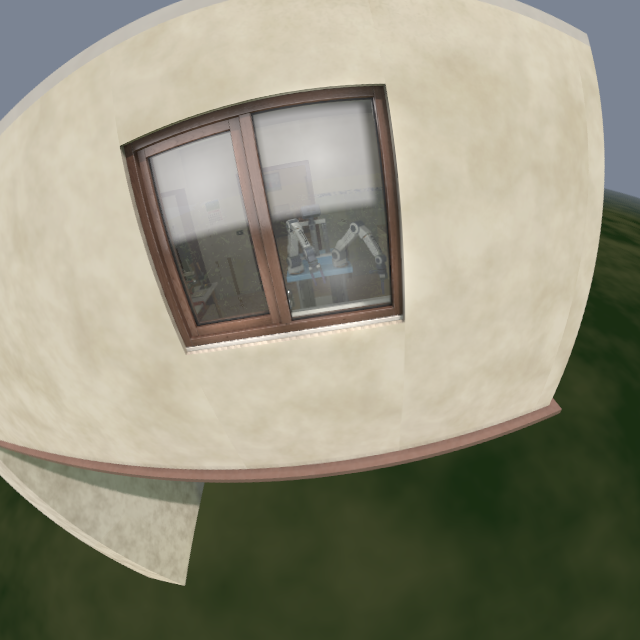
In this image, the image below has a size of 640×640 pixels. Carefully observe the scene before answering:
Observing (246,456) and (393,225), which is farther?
(246,456)

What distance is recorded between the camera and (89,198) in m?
1.02

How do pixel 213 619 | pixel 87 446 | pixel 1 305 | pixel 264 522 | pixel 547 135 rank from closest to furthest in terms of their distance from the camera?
pixel 547 135
pixel 1 305
pixel 87 446
pixel 213 619
pixel 264 522

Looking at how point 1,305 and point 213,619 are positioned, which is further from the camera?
point 213,619

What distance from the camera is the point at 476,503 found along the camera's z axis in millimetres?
8303

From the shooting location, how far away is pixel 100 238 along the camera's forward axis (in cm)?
112.3

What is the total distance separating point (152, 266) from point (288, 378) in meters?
0.94

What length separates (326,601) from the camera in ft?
20.32

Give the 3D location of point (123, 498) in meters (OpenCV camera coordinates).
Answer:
(-5.726, 5.202, 5.888)

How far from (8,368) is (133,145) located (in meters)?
2.41

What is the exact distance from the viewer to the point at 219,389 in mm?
1610

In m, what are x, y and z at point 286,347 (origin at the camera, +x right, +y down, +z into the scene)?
(-0.174, 0.143, 1.485)

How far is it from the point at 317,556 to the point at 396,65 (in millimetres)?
11667

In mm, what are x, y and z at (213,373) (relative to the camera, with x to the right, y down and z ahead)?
(-607, 305, 1550)

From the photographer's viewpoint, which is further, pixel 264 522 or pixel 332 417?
pixel 264 522

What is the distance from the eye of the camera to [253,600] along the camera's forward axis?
6.29 metres

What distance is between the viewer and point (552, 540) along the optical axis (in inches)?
226.92

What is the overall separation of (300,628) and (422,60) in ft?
38.83

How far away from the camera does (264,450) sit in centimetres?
191.6

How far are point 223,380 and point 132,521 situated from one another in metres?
8.70

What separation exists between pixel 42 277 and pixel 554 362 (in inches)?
142.21

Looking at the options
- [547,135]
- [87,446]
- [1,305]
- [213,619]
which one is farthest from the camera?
[213,619]

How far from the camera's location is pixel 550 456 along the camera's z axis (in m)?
8.81
